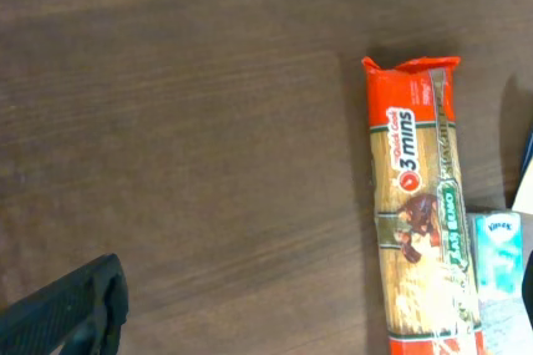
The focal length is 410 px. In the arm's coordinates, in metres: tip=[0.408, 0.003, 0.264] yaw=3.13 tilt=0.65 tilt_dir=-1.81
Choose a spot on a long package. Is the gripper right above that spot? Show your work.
Long package: pixel (421, 219)
Going straight down, the gripper lands at: (273, 222)
Offset right in the picture ≈ 0.127 m
Offset up in the picture ≈ 0.004 m
Picture right, in the arm's axes = (cos(yaw), sin(yaw)) = (cos(3.13), sin(3.13)) = (-1.000, 0.012)
Picture up, in the arm's axes = (-sin(yaw), cos(yaw)) = (-0.012, -1.000)
Move = offset right · picture right + offset up · picture up = 0.127 · (-1.000, 0.012) + 0.004 · (-0.012, -1.000) = (-0.127, -0.002) m
New position = tip + move = (0.408, 0.003) + (-0.127, -0.002) = (0.281, 0.001) m
Distance to move = √((-0.127)² + (-0.002)²) = 0.127 m
Lined up (within 0.02 m)? 0.127 ≥ 0.02, so no
